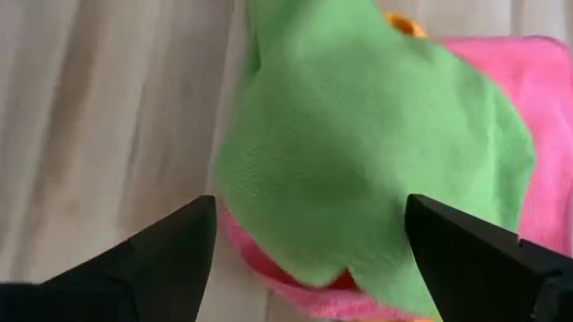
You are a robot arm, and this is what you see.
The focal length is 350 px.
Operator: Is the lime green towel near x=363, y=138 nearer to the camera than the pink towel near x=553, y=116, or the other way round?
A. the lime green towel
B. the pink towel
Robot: A. the lime green towel
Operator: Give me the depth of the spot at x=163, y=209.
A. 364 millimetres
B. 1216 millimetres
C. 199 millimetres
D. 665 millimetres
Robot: C. 199 millimetres
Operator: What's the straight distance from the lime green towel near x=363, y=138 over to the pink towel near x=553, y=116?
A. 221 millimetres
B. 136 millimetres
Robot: A. 221 millimetres
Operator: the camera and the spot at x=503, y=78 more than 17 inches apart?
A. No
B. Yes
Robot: A. No
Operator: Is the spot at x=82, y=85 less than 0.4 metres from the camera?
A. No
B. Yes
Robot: B. Yes
